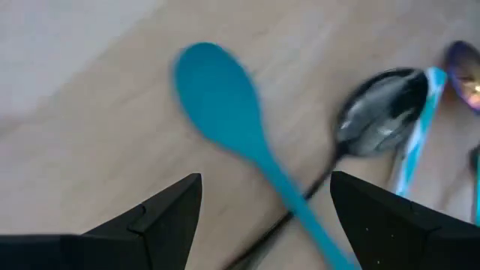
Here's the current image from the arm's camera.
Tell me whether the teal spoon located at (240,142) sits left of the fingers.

yes

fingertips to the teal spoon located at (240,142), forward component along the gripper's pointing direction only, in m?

0.021 m

